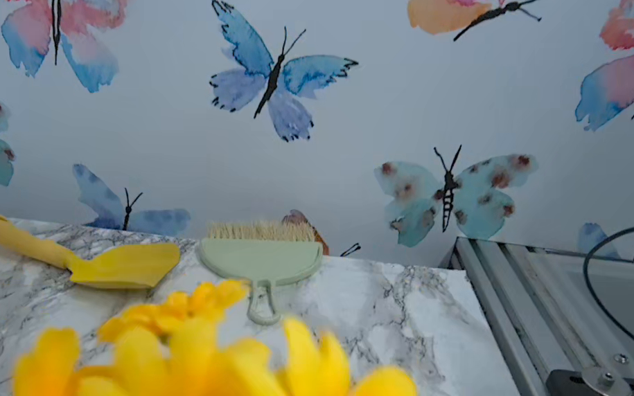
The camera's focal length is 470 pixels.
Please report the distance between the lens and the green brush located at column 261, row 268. 41.8cm
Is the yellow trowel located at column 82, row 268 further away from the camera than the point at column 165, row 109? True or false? false
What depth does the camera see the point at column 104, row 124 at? 51.2cm
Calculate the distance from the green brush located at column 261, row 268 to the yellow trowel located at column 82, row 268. 15.6cm
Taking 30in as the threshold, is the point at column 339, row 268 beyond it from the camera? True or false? false
